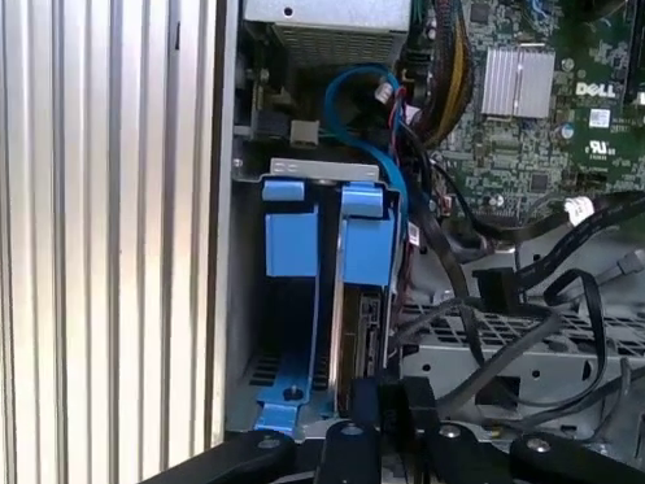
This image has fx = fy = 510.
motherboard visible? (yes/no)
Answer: Yes
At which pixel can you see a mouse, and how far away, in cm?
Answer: Mouse not found
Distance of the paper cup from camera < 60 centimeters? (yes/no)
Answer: No paper cup visible
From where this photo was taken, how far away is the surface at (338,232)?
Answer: Approx. 22.3 centimeters
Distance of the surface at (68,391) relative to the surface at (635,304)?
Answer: Approx. 42.8 centimeters
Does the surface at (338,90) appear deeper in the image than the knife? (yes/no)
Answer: Can't see any knife
